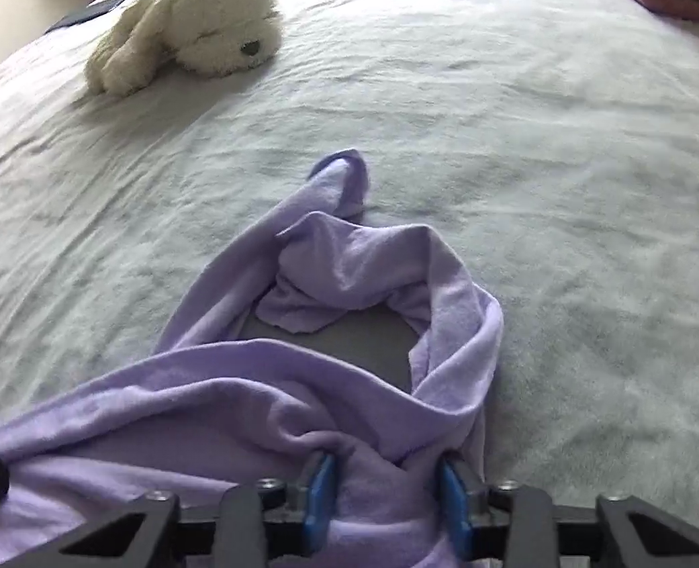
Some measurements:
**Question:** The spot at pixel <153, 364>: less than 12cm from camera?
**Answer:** Nope.

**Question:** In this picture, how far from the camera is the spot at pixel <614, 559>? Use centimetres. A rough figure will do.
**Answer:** 6cm.

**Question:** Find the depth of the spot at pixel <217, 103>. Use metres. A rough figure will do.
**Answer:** 0.41m.

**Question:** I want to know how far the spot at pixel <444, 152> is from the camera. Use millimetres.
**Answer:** 299mm.

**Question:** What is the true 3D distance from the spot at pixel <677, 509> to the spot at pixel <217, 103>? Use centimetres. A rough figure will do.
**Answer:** 43cm.

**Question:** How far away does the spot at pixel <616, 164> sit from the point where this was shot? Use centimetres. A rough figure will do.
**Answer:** 28cm.

